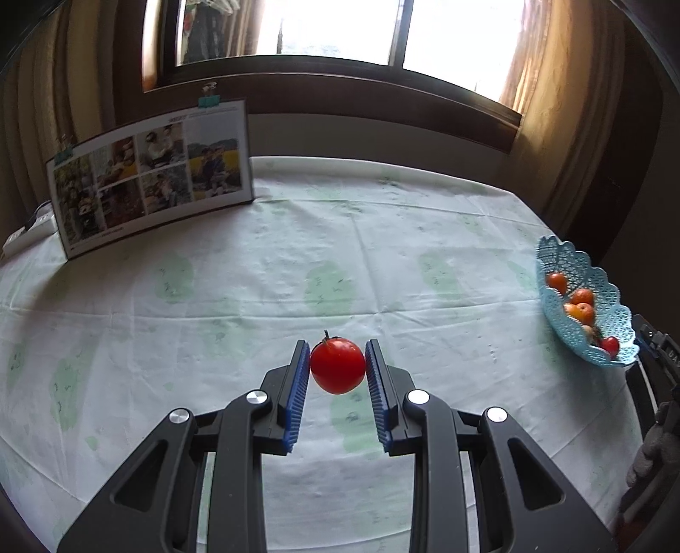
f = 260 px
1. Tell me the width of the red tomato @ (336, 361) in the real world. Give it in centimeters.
Width-wise, the red tomato @ (336, 361) comes in at 2.8 cm.
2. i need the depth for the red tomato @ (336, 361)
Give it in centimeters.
Relative to the camera, the red tomato @ (336, 361) sits at a depth of 11.7 cm.
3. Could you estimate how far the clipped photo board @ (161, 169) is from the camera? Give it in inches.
The camera sees the clipped photo board @ (161, 169) at a depth of 9.7 in.
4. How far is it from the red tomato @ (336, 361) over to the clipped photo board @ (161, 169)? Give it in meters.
The vector from the red tomato @ (336, 361) to the clipped photo board @ (161, 169) has a length of 0.305 m.
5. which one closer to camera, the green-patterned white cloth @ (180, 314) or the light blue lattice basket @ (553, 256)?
Out of the green-patterned white cloth @ (180, 314) and the light blue lattice basket @ (553, 256), closest to the camera is the green-patterned white cloth.
